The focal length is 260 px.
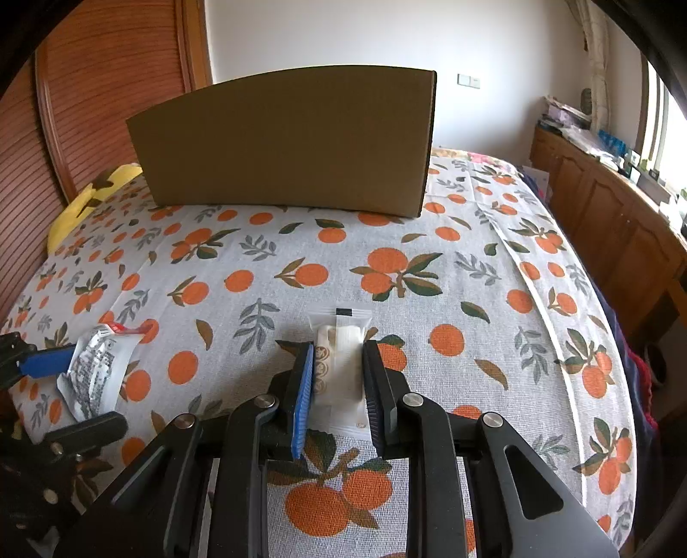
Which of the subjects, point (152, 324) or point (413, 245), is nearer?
point (152, 324)

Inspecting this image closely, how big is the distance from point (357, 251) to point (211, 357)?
11.8 centimetres

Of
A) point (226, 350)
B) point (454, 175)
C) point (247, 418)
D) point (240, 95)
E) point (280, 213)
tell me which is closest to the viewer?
point (247, 418)

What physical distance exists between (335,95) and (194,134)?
133 millimetres

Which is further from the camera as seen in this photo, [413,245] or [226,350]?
[413,245]

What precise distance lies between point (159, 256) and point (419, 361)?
0.714 feet

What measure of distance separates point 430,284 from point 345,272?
56 mm

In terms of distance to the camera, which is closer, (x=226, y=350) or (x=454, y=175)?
(x=226, y=350)

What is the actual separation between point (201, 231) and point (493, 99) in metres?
2.09

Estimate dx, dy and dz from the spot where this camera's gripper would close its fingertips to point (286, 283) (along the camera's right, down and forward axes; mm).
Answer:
(-33, -37, 36)

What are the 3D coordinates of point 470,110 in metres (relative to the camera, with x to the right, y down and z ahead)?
(0.963, -1.256, 1.418)

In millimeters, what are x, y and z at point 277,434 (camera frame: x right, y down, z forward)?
(-18, 44, 68)

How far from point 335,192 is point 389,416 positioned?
0.18m

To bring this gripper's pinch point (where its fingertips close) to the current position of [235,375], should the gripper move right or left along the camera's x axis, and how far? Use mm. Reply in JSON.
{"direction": "left", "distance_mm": 53}

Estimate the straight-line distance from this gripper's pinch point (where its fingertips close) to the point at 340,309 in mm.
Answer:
26

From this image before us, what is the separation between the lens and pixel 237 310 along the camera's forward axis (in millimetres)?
151

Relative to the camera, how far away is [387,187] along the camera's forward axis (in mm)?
195

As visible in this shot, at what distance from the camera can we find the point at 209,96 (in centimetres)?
15.5

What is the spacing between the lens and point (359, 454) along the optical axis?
9.4 centimetres

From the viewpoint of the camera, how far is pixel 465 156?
1.01 m

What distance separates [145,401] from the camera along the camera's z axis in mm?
106

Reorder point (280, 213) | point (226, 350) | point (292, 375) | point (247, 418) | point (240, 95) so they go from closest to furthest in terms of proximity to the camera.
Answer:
1. point (247, 418)
2. point (292, 375)
3. point (226, 350)
4. point (240, 95)
5. point (280, 213)

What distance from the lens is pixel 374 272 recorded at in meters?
0.17

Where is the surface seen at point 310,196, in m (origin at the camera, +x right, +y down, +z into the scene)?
(-0.023, -0.075, 0.217)

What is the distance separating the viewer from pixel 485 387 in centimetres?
11.0

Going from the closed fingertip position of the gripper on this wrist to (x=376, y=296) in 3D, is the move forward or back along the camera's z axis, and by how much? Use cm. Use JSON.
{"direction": "forward", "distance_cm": 2.5}

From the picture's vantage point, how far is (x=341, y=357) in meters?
0.11
